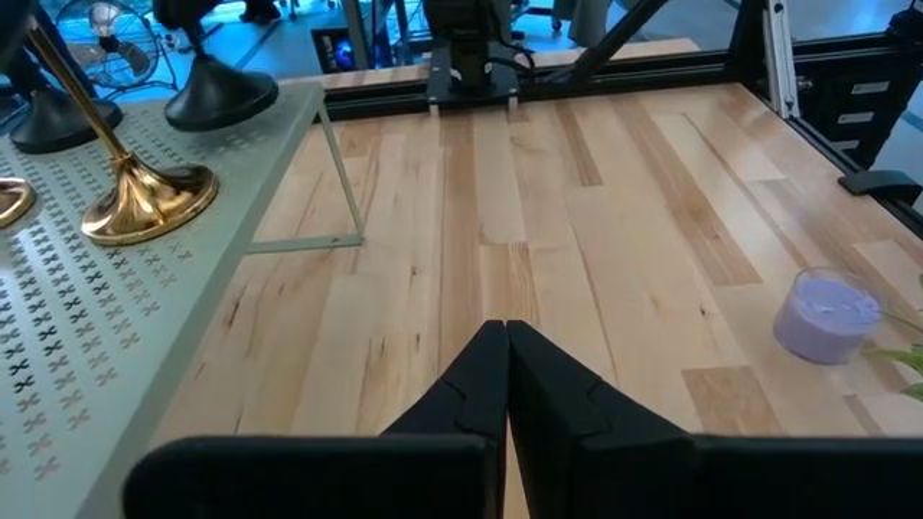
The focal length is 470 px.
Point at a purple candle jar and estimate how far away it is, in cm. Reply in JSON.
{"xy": [828, 317], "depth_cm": 29.3}
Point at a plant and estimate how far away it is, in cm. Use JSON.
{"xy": [896, 355], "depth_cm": 30.0}
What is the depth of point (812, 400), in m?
0.289
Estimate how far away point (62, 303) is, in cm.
19.6
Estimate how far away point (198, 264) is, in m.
0.206
